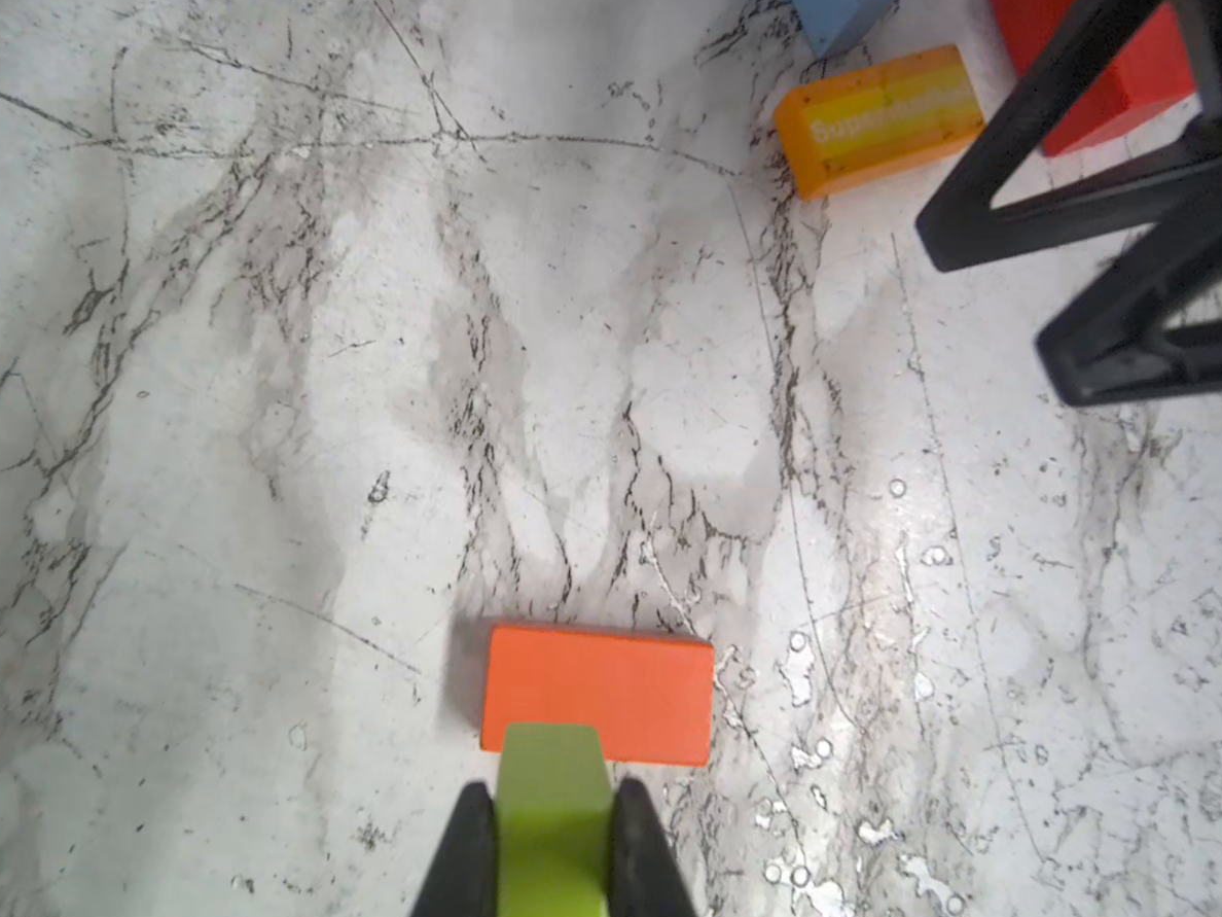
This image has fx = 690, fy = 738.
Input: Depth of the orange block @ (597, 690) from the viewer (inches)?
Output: 7.0 inches.
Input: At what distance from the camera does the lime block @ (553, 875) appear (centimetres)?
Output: 8.2 centimetres.
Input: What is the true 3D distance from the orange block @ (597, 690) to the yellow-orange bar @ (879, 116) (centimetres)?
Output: 17.6 centimetres.
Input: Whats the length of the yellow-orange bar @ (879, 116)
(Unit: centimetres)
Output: 6.1 centimetres.
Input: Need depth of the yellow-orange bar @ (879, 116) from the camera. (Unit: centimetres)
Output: 20.6 centimetres.
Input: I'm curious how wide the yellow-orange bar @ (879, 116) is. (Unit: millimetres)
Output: 31 millimetres.
